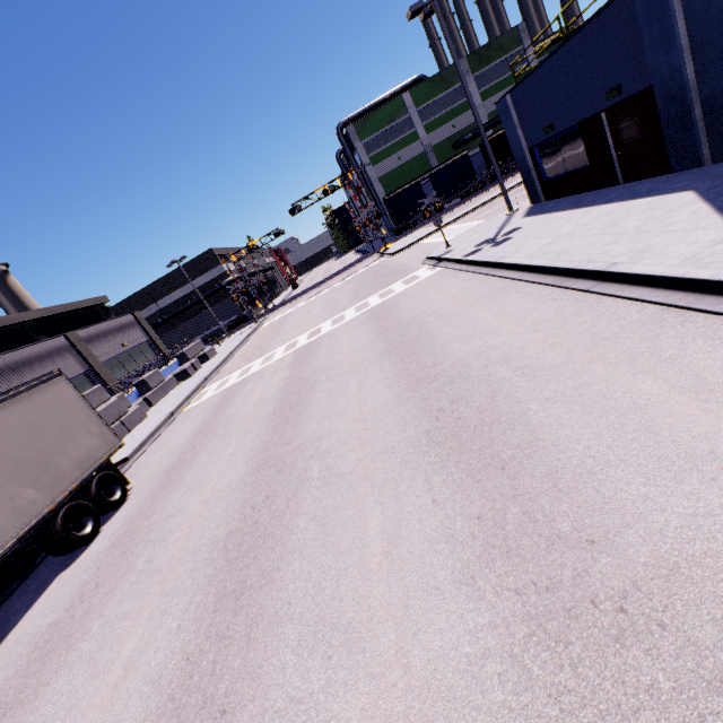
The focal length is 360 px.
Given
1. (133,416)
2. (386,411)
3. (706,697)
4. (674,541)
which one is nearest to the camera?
(706,697)

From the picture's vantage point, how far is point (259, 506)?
6395 millimetres

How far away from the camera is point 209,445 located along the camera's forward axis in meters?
10.9

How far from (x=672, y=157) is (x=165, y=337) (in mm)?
51496

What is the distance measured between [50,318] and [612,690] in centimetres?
4336

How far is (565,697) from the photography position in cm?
237

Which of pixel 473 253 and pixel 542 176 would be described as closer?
pixel 473 253

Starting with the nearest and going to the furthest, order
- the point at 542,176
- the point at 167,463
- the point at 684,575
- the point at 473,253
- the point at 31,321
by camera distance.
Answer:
1. the point at 684,575
2. the point at 167,463
3. the point at 473,253
4. the point at 542,176
5. the point at 31,321

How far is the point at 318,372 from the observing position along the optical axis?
1202 centimetres

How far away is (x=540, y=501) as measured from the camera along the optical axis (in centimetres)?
372

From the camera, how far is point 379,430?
6.62 m

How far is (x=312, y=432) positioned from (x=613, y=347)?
19.0 ft

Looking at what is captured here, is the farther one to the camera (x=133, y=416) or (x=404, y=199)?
(x=404, y=199)

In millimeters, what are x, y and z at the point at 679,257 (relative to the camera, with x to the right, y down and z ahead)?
(5381, -1768, 6117)

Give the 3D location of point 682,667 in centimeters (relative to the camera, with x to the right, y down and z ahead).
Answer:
(198, 188, 223)

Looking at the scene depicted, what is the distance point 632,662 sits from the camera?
7.73ft

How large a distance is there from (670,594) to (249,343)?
2919 cm

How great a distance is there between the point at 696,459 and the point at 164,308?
190ft

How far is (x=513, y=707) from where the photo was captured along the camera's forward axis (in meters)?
2.45

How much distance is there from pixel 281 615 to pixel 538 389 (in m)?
4.47

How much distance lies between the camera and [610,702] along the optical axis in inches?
88.7

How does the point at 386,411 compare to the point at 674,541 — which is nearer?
the point at 674,541

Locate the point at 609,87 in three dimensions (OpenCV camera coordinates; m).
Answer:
(7.77, -8.58, 11.33)
